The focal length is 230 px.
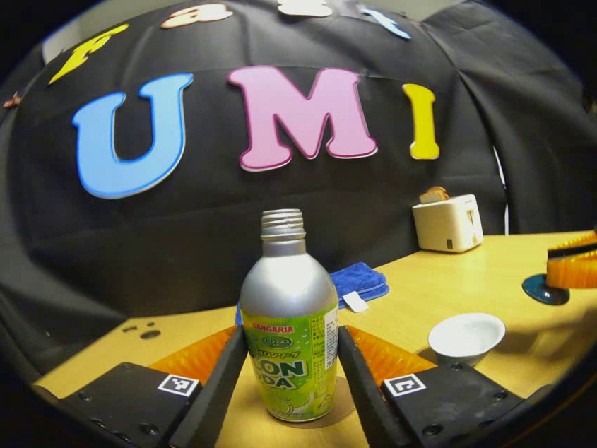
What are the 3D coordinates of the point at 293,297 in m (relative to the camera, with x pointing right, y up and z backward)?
(-0.002, -0.042, -0.108)

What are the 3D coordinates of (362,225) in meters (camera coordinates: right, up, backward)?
(0.171, -0.003, -0.589)

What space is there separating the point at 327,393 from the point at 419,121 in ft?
2.755

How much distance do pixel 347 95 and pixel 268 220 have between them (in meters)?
0.592

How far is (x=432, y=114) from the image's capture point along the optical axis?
2.119 feet

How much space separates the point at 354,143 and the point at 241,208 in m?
0.345

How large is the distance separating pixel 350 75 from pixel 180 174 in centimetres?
56.8

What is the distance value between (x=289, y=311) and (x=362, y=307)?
0.331 metres

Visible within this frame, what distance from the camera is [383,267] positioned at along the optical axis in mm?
610

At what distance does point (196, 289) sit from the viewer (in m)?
0.472

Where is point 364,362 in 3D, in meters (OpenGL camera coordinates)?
(0.033, -0.078, -0.089)

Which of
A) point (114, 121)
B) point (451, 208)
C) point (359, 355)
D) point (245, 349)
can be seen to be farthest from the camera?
point (451, 208)

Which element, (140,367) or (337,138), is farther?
(337,138)

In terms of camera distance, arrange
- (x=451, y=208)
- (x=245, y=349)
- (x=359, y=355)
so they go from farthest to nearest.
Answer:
(x=451, y=208) > (x=245, y=349) > (x=359, y=355)

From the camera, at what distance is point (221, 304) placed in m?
0.497

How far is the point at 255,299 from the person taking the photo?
0.111 meters

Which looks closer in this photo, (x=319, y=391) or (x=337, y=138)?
(x=319, y=391)

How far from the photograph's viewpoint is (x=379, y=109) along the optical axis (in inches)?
22.34

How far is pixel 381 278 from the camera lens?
45.7 cm

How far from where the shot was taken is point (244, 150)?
18.12 inches

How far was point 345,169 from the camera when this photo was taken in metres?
0.550

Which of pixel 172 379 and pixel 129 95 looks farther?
pixel 129 95

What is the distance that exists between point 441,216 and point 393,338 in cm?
47.9
